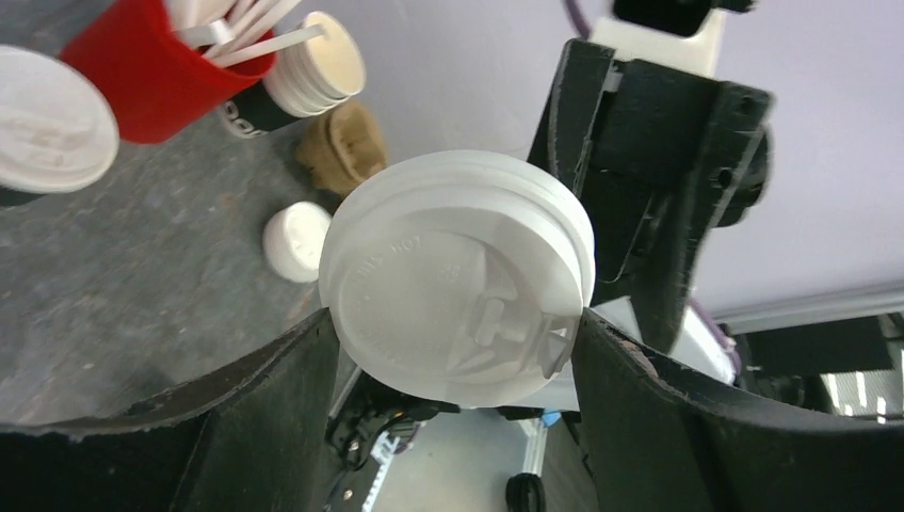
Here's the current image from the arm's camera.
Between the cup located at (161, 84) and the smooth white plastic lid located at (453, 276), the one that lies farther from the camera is the cup.
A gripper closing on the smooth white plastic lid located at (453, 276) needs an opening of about 3.0 in.
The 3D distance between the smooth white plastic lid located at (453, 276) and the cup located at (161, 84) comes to 14.5 in.
